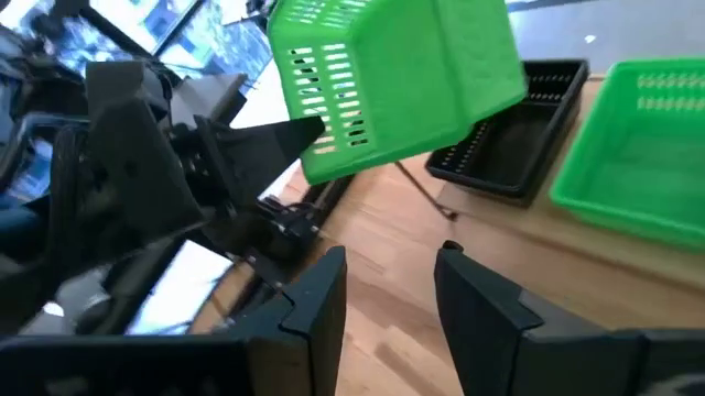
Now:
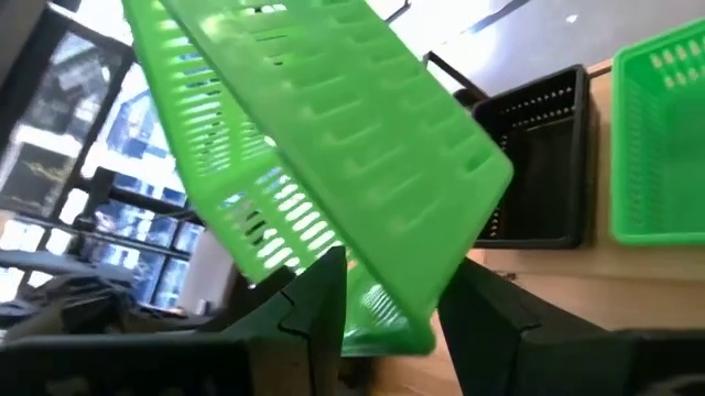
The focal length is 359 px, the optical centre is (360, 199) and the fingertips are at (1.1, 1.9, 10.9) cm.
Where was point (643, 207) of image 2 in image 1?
[581, 179]
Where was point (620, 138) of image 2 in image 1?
[586, 133]
